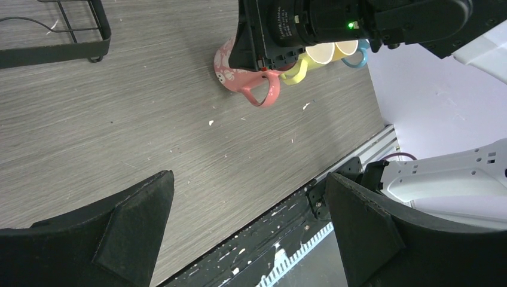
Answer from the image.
As a diptych made by cutting this image in two, which panel omits the part of the black dish rack at x=18, y=57, right or left?
=> right
Between saying the black dish rack at x=18, y=57 is on the photo's right and saying it is on the photo's left, which is the mistake, the first or the second?
=> the first
